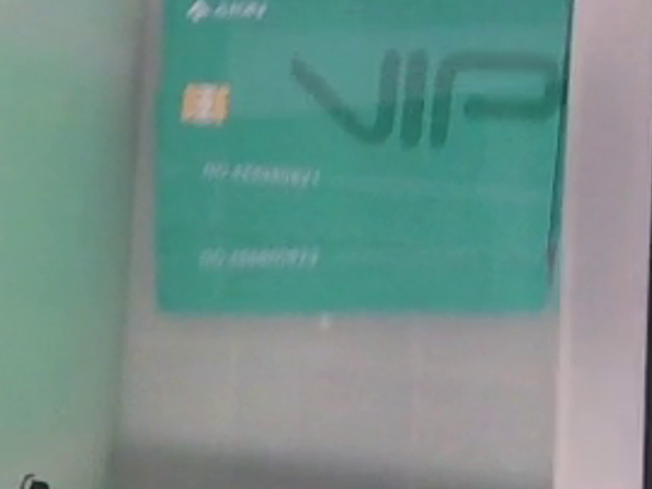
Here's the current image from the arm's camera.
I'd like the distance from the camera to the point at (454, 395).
20.4 cm
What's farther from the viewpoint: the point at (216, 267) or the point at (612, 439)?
the point at (216, 267)
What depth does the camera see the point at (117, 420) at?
22.2 cm
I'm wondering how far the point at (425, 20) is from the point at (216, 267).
7.0 cm
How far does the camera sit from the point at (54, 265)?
19.2 cm
